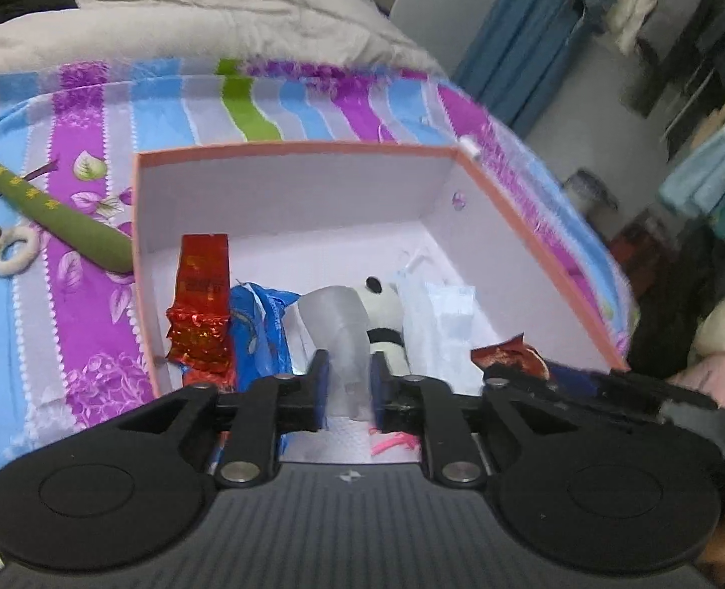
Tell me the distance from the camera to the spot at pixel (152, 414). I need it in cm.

8 cm

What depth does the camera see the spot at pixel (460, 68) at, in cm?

203 cm

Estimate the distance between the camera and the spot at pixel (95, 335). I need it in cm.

26 cm

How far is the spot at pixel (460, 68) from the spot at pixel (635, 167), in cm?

125 cm

